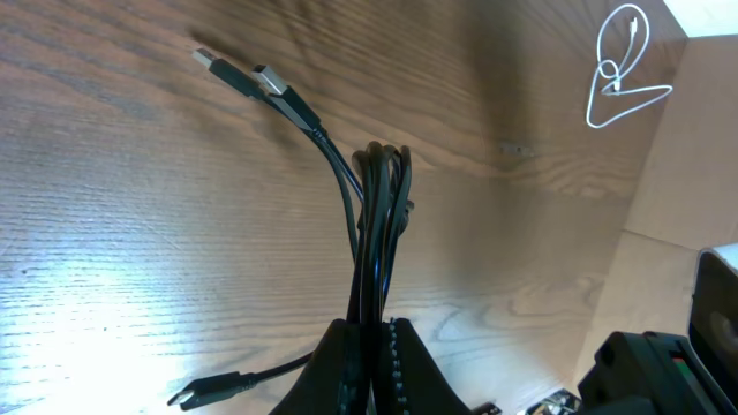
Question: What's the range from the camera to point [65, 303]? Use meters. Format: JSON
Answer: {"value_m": 0.233}

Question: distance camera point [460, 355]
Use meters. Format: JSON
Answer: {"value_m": 0.545}

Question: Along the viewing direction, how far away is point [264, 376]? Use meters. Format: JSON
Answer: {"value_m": 0.342}

